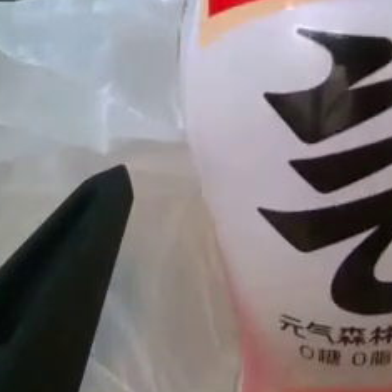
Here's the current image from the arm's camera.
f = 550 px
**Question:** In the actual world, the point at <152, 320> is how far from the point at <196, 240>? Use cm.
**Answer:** That's roughly 3.3 cm.

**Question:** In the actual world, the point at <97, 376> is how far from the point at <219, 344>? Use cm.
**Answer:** Just about 4.6 cm.

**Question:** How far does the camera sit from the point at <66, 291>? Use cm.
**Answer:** Depth: 8.9 cm.

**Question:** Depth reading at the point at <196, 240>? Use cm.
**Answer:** I'd estimate 21.2 cm.

